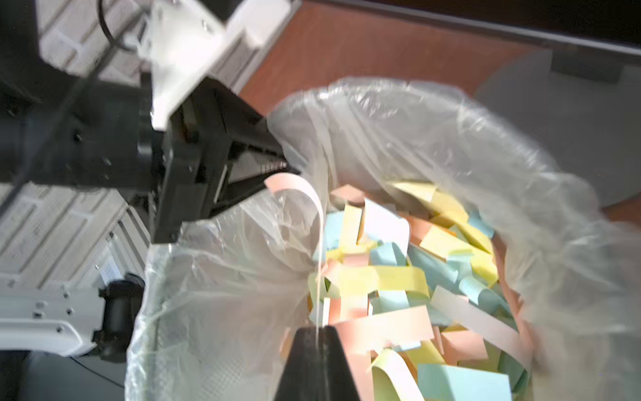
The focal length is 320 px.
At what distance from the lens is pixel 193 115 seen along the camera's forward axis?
0.160m

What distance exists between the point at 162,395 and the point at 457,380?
0.170 metres

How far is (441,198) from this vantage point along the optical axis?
0.755ft

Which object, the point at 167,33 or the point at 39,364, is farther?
the point at 39,364

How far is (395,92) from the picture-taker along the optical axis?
167 millimetres

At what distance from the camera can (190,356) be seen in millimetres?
214

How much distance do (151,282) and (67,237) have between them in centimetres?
64.6

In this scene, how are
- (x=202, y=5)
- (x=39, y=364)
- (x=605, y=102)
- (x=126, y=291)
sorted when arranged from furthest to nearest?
(x=39, y=364), (x=126, y=291), (x=605, y=102), (x=202, y=5)

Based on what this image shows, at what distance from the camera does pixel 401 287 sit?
233 millimetres

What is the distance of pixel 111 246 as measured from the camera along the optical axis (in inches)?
26.64

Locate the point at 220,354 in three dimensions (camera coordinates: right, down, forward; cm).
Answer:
(-6.9, 9.7, 23.4)

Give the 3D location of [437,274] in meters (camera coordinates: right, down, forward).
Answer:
(0.089, 0.051, 0.254)

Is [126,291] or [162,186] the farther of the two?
[126,291]

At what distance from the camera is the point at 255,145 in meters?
0.185

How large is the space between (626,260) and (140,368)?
0.741ft

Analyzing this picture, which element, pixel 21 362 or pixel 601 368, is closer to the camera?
pixel 601 368

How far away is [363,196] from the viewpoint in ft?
0.927

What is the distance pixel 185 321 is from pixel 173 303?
0.014 m

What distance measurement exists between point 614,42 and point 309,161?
219 mm

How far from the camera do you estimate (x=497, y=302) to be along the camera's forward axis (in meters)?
0.237

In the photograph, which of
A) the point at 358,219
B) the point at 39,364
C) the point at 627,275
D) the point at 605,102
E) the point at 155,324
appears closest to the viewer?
the point at 627,275

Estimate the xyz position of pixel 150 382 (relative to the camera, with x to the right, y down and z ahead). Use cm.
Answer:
(-9.4, 9.2, 18.8)

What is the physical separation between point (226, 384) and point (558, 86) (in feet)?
1.434
